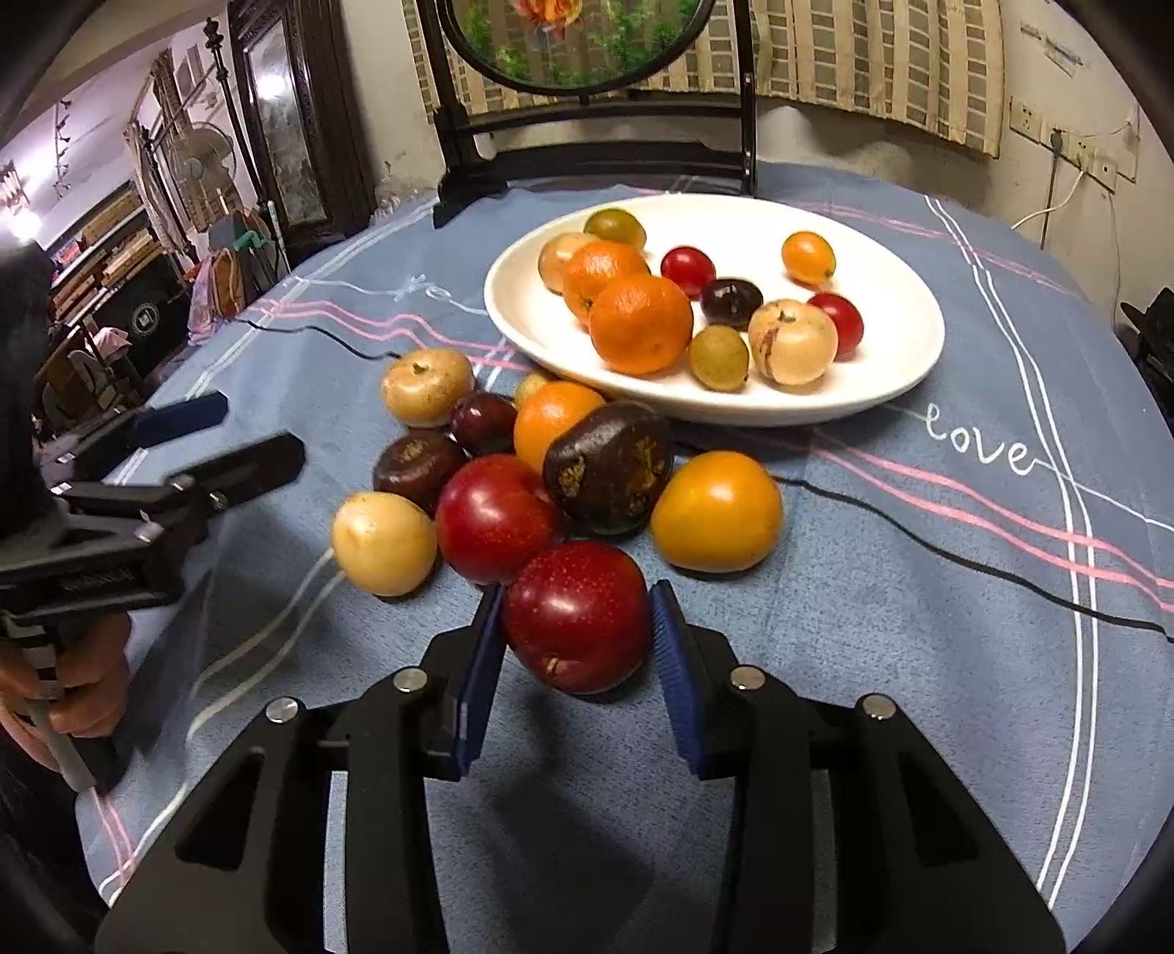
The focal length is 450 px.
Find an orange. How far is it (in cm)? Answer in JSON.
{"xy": [551, 422], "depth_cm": 15.4}
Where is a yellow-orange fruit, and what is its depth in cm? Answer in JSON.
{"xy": [715, 511], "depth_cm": 12.4}
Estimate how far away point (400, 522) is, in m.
0.142
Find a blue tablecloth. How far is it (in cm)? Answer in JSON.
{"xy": [916, 660], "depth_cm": 10.4}
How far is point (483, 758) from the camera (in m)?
0.113
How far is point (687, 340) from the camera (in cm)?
18.0
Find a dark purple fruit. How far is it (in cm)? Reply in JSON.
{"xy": [608, 470], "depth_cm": 13.3}
